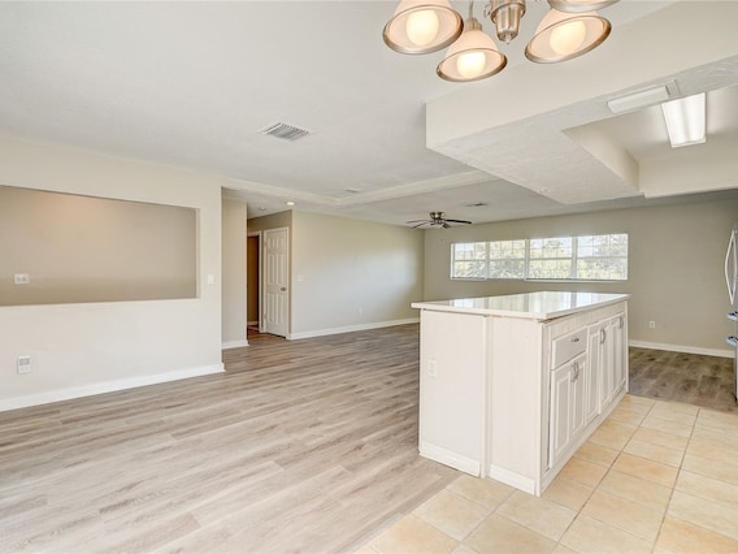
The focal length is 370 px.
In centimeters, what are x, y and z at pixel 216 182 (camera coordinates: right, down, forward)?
(-199, -122, 475)

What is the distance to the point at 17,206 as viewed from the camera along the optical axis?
383cm

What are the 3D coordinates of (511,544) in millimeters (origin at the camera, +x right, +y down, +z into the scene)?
(691, 1299, 1803)

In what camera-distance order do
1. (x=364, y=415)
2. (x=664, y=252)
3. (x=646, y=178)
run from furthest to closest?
1. (x=664, y=252)
2. (x=646, y=178)
3. (x=364, y=415)

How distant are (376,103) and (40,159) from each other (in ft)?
11.1

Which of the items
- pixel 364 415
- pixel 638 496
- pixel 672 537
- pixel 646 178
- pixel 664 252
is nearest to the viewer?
pixel 672 537

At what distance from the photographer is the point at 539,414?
221cm

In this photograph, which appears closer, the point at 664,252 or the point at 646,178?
the point at 646,178

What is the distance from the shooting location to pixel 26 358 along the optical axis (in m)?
3.53

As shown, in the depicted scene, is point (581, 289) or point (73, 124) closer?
point (73, 124)

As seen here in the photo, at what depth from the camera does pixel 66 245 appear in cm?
415

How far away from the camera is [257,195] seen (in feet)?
18.6

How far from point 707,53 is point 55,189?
5096 millimetres

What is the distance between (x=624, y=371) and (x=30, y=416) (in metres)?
5.85

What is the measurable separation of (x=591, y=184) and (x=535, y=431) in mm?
2790

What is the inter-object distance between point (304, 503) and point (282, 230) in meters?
5.85

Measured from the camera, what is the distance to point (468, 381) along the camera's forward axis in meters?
2.47

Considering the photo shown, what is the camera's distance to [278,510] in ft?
6.63

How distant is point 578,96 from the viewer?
6.65 ft

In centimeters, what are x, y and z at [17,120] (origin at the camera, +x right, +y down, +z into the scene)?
(-293, -131, 303)

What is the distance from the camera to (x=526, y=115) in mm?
2215

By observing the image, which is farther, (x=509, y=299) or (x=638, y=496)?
(x=509, y=299)

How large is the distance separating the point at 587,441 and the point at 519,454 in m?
1.05
